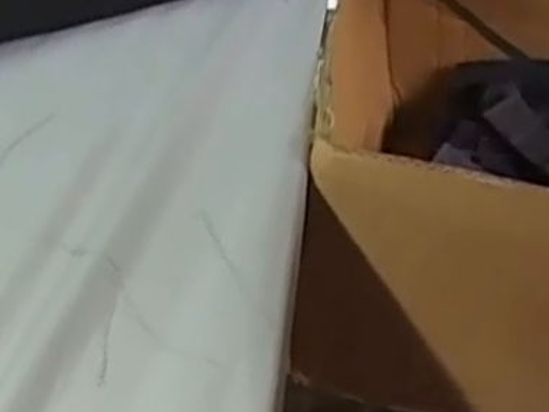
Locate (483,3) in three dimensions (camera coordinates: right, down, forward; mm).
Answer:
(210, -203, 964)

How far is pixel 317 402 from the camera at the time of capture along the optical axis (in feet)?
2.10

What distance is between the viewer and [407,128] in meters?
1.05

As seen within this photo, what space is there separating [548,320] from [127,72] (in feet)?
0.93

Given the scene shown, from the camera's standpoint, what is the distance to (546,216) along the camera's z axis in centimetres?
48.6

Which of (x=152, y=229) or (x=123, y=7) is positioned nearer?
(x=152, y=229)

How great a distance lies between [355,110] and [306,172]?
487mm

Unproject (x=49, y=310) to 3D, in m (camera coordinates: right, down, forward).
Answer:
(-0.108, 0.050, 0.473)

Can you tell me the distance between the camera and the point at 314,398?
0.64 m

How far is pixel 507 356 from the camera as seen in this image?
57.2 centimetres

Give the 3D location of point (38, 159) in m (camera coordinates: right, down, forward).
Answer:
(-0.129, -0.026, 0.534)

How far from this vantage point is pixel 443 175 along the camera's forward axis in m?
0.49

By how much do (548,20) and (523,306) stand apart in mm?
502

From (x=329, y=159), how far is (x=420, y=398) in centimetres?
19.3

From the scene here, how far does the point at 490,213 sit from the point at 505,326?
0.302ft

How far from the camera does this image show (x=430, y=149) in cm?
103.4

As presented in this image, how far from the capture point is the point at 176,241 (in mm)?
492

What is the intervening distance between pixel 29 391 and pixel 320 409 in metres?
0.24

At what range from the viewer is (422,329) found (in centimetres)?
57.7

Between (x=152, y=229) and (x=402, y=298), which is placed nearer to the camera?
(x=152, y=229)
